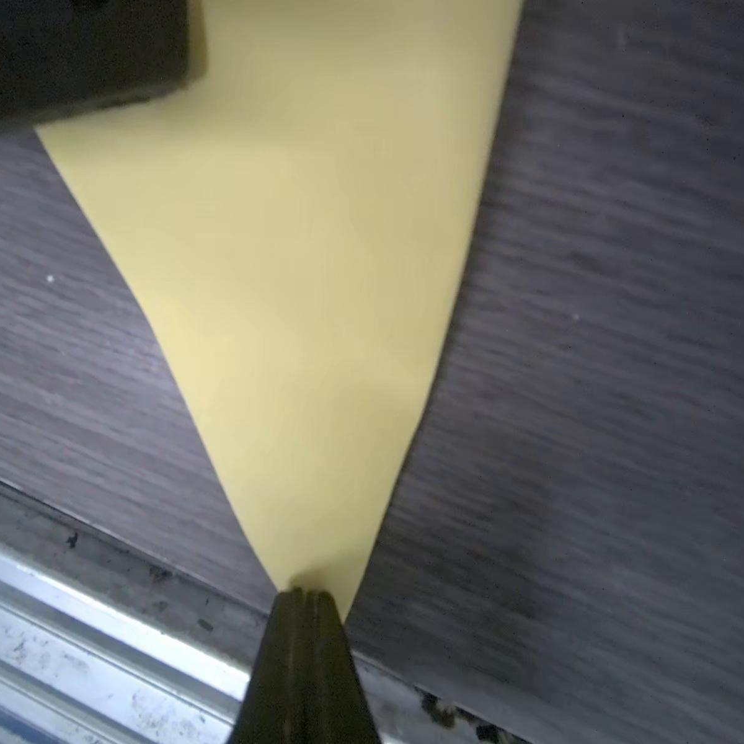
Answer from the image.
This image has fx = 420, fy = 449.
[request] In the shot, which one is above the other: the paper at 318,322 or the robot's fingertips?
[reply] the paper at 318,322
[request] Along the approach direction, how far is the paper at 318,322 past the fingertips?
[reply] ~0.013 metres
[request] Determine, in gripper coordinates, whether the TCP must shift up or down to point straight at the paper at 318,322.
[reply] up
